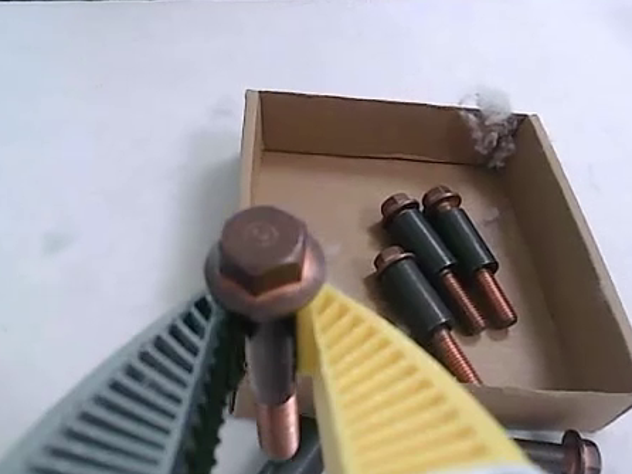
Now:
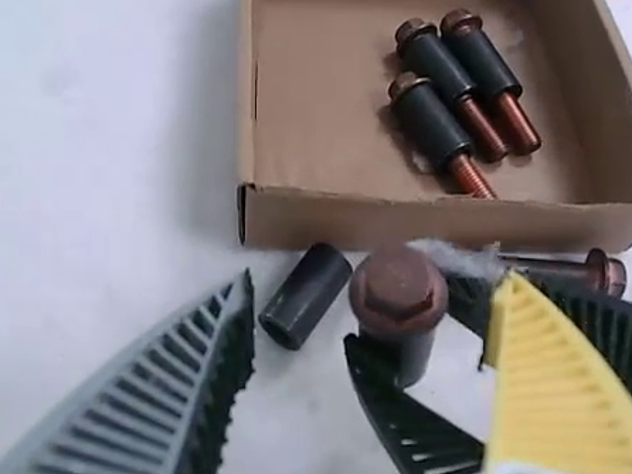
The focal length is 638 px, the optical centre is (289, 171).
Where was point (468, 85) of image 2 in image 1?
[448, 261]
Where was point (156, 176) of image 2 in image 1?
hidden
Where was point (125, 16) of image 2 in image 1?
[130, 185]
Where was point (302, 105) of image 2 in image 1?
hidden
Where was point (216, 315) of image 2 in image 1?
on the gripper
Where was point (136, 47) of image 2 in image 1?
[139, 215]
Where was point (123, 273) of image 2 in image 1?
hidden
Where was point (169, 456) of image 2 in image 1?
on the gripper
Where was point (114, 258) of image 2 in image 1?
hidden
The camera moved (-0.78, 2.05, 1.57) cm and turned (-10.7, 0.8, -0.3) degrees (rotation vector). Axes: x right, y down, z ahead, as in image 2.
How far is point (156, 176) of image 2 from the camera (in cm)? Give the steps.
Match in image 1: hidden, so can't triangulate
Estimated depth ≈ 27.3 cm
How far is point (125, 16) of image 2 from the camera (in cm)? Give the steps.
Match in image 1: (130, 185)
Lens distortion: small
Corrected for the turn = (130, 185) rotated by (10.7, -0.8, 0.3) degrees = (118, 64)
Parallax in y = 64 − 16 = 48 px
Pixels from centre = 64 − 171 = -107 px
Depth = (focal length × move down − pixels from centre × move ahead) / parallax = (638 × 2.05 − (-107) × 1.57) / 48 = (1307.9 − (-167.99)) / 48 = 1475.89 / 48 = 30.7 cm
